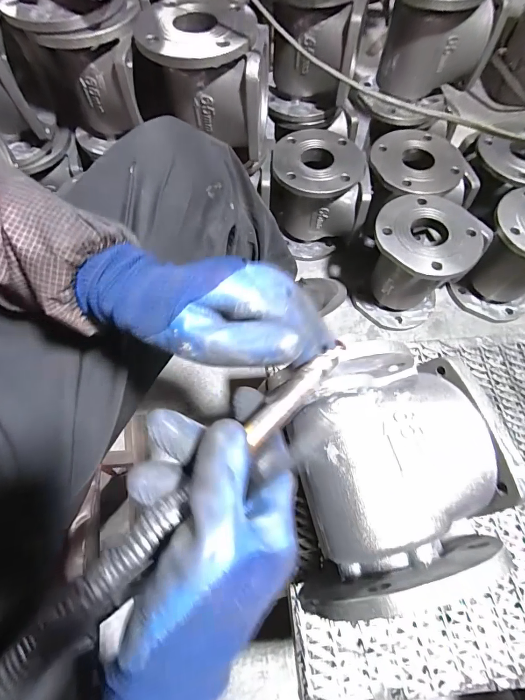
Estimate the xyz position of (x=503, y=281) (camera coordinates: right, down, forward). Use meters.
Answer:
(0.486, -0.138, 0.702)

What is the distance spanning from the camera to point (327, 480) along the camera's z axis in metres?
0.31

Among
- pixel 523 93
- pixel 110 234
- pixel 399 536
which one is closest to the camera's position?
pixel 110 234

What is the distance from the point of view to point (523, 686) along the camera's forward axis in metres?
0.34

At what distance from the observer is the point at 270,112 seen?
0.71 m

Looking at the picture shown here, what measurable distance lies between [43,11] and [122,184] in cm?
42.1

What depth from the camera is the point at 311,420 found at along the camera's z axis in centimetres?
32.6

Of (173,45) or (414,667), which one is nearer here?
(414,667)

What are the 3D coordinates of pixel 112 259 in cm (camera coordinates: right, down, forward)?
(-10.2, -6.1, 23.5)

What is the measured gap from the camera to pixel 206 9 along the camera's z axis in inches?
20.77

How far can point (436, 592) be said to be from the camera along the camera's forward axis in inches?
15.14

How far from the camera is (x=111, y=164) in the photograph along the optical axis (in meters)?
0.30

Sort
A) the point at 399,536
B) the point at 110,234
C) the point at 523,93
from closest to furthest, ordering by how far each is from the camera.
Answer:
the point at 110,234
the point at 399,536
the point at 523,93

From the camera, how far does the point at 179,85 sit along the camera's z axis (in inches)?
21.23

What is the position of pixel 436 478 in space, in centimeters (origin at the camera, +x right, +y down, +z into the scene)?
(14.8, 10.9, 29.5)

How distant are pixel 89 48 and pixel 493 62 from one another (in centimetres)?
103.1

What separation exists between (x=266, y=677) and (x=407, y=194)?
825 millimetres

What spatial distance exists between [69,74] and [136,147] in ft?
1.86

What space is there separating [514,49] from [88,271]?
1.32 metres

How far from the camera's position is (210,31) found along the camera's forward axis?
0.49 metres

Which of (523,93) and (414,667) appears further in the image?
(523,93)

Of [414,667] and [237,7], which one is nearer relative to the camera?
[414,667]

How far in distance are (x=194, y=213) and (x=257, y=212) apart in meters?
0.14
